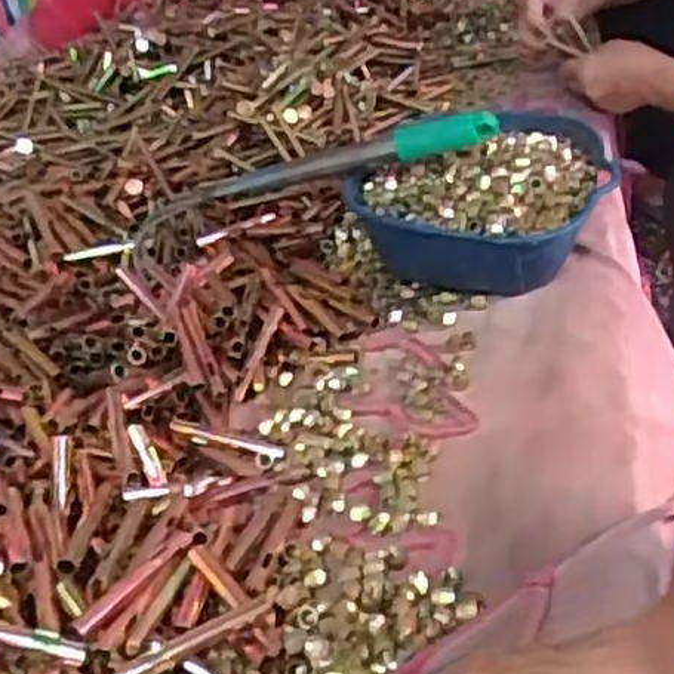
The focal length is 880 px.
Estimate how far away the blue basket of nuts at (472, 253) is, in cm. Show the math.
Endpoints: (343, 183), (619, 183)
Real span ≈ 25.0 cm
Span in pixels = 619 - 343 = 276 px
Distance from the camera = focal length × real span / span in pixels = 880 × 25.0 / 276 = 79.7 cm
